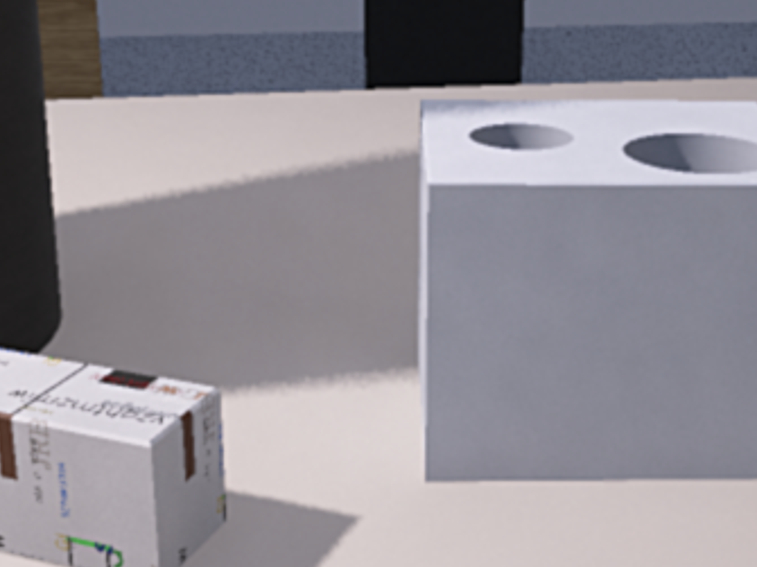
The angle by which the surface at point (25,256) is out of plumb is 0°.
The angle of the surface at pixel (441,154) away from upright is 90°.
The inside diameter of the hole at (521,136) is 2.5 cm.
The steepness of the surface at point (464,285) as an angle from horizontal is 90°.
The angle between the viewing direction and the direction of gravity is 69°.
